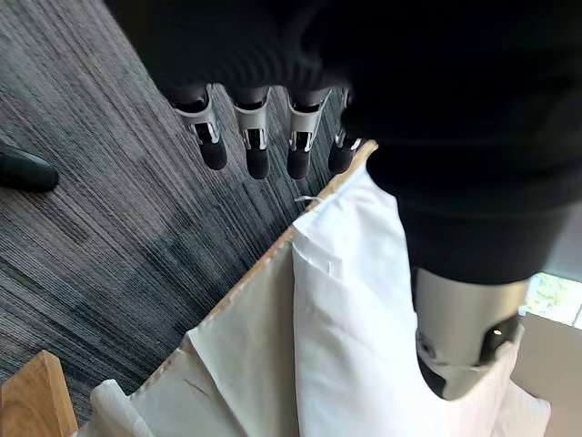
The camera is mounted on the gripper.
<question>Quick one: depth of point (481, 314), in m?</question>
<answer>Estimated at 0.071 m.</answer>
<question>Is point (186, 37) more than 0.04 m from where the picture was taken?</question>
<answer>Yes.</answer>
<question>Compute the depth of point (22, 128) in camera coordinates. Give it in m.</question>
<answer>Close to 0.460 m.</answer>
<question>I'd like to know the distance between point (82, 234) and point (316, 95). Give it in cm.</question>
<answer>Around 60.7 cm.</answer>
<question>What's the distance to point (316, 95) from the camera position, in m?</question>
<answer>About 0.118 m.</answer>
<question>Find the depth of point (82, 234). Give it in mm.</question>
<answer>Somewhere near 551 mm.</answer>
